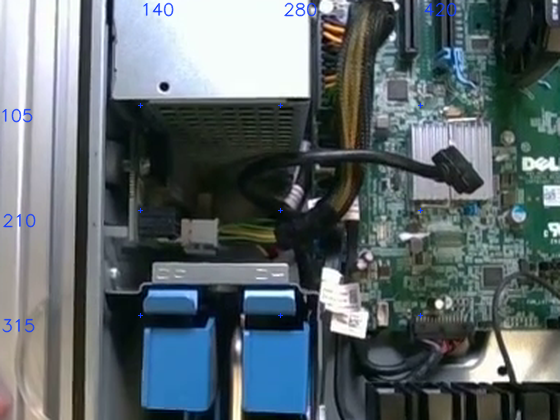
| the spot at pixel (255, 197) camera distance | 292 mm |
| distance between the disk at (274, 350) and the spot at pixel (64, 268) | 209 mm |
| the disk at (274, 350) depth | 178 mm |
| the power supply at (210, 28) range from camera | 181 mm |
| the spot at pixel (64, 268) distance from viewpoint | 341 mm |
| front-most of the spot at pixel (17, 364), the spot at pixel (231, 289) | the spot at pixel (231, 289) |
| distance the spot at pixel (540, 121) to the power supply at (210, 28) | 225 mm |
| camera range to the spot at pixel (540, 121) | 330 mm |
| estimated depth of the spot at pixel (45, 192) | 347 mm |
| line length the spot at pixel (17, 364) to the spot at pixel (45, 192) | 107 mm |
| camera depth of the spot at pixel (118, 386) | 198 mm |
